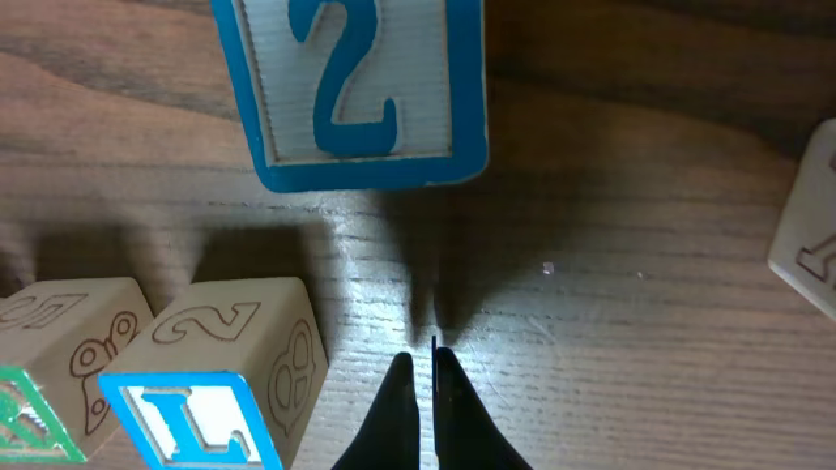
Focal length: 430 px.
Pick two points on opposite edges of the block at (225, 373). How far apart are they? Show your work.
Real size ≈ 4.5 cm
Opposite edges: (102, 373), (324, 373)
Apparent size = 324 - 102 = 222 px
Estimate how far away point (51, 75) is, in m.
0.083
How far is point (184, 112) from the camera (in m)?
0.084
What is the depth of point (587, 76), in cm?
7.3
